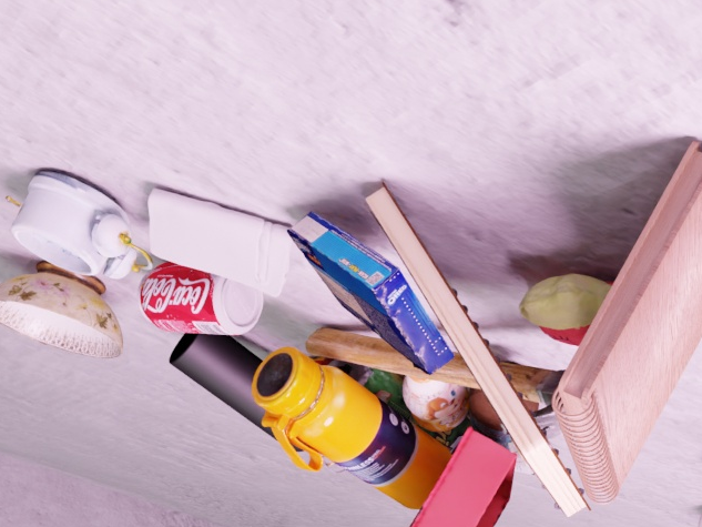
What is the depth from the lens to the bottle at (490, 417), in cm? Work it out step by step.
Edge pixels: (467, 398), (516, 450)
Actual size across the line of sight ≈ 6.8 cm
Size in pixels = √((516 − 467)² + (450 − 398)²) = 71 px
Focal length ≈ 1020 px
Distance from the camera = focal length × actual size ÷ size in pixels = 1020 × 6.8 ÷ 71 = 97.7 cm
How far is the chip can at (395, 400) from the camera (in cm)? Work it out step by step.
Edge pixels: (322, 360), (453, 450)
Actual size across the line of sight ≈ 17.1 cm
Size in pixels = √((453 − 322)² + (450 − 360)²) = 159 px
Distance from the camera = focal length × actual size ÷ size in pixels = 1020 × 17.1 ÷ 159 = 109.7 cm
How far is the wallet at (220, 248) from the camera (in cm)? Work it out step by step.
Edge pixels: (148, 216), (289, 265)
Actual size across the line of sight ≈ 12.0 cm
Size in pixels = √((289 − 148)² + (265 − 216)²) = 149 px
Distance from the camera = focal length × actual size ÷ size in pixels = 1020 × 12.0 ÷ 149 = 82.1 cm
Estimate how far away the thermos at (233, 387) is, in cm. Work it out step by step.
Edge pixels: (177, 343), (322, 458)
Actual size across the line of sight ≈ 20.1 cm
Size in pixels = √((322 − 177)² + (458 − 343)²) = 185 px
Distance from the camera = focal length × actual size ÷ size in pixels = 1020 × 20.1 ÷ 185 = 110.8 cm
